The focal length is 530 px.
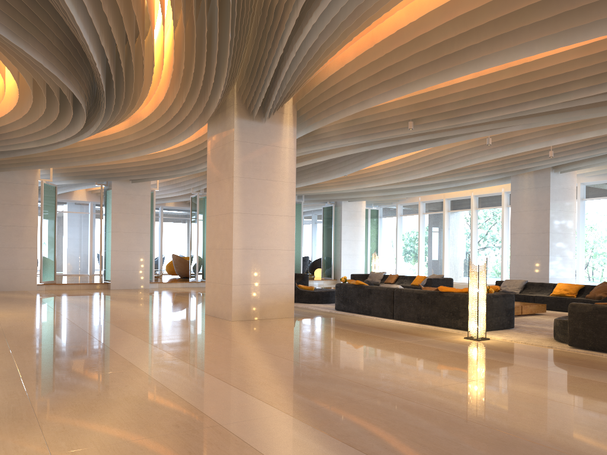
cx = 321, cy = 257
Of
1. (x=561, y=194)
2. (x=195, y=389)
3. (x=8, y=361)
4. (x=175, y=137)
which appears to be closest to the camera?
(x=195, y=389)

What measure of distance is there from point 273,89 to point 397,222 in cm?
1550

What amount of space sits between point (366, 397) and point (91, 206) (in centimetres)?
2248

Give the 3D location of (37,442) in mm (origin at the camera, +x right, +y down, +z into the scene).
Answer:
(-1681, 1093, 3104)

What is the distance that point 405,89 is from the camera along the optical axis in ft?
25.1

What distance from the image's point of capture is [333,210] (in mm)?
22262

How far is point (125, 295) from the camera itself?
1446cm

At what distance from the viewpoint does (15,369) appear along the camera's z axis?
5047 millimetres

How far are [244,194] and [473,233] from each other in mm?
12441

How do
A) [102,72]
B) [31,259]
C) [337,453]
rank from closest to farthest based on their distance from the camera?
1. [337,453]
2. [102,72]
3. [31,259]

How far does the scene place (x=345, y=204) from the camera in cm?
2224

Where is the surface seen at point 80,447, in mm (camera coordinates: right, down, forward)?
(-1399, 1097, 3046)

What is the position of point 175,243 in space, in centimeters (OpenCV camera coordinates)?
(-725, -69, 2600)

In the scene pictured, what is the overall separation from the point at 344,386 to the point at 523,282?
9.50 meters

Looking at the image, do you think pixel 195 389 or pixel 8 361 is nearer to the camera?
pixel 195 389

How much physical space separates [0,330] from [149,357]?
130 inches

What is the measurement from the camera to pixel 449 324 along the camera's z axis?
8347 mm

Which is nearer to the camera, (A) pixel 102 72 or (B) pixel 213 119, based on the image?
(A) pixel 102 72

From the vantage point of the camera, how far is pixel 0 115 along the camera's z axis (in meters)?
10.8

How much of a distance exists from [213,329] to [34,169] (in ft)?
37.5

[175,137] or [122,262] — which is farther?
[122,262]

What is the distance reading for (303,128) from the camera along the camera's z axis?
397 inches

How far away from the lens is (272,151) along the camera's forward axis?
9487 mm
